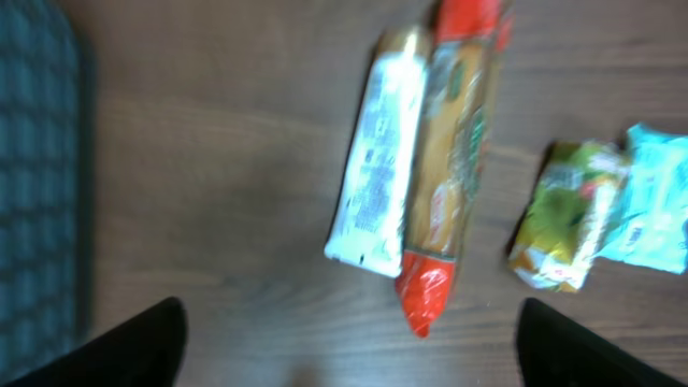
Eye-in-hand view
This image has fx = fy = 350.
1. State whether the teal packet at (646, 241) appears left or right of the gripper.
Hmm, right.
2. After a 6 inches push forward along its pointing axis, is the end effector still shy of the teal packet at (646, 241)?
Yes.
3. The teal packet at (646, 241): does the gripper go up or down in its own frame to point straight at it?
Move the gripper down.
